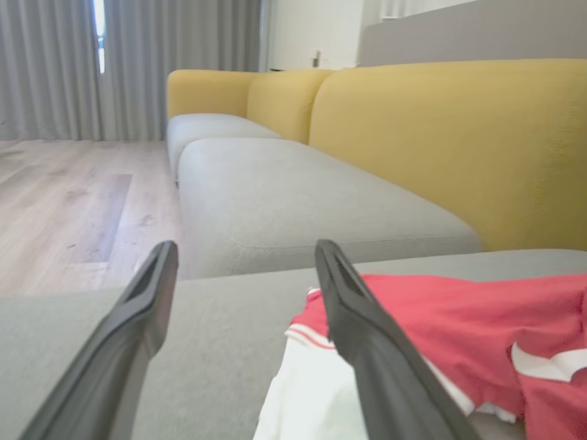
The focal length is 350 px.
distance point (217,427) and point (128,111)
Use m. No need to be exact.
3.57 meters
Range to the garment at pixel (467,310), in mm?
278 millimeters
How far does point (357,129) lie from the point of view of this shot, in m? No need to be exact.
1.30 meters
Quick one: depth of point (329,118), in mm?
1512 millimeters
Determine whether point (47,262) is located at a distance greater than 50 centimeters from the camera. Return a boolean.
True
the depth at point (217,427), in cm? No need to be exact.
22 centimeters
